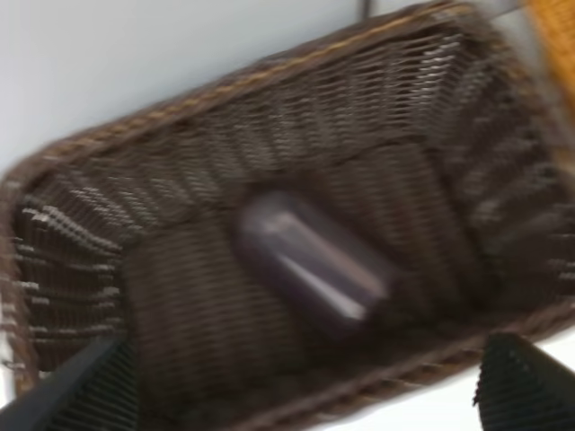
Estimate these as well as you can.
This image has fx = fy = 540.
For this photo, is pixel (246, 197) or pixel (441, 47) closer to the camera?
pixel (441, 47)
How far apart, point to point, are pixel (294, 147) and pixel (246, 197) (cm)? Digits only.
4.9
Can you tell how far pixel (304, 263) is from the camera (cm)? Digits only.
34.5
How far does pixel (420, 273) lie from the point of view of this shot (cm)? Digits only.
35.1
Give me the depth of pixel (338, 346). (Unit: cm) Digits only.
34.5
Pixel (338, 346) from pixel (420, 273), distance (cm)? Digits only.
7.0
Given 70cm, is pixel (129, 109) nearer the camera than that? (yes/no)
yes
